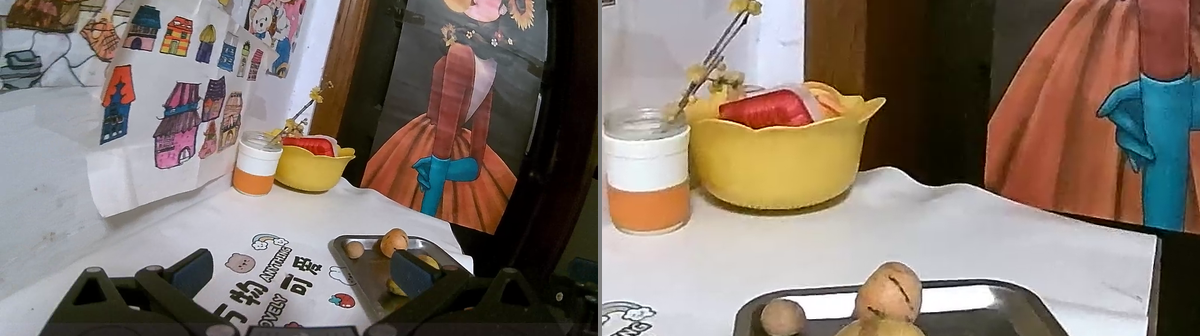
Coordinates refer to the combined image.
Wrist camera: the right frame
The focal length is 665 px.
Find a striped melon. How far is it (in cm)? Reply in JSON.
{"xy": [888, 292], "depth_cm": 41.1}
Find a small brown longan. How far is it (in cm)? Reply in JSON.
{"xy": [781, 318], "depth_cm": 42.3}
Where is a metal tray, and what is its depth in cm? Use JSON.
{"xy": [1031, 313], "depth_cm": 42.4}
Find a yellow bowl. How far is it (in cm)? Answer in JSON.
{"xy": [785, 162], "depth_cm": 61.4}
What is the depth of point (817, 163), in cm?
62.7
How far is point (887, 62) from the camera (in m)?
0.83
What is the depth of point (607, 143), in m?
0.57
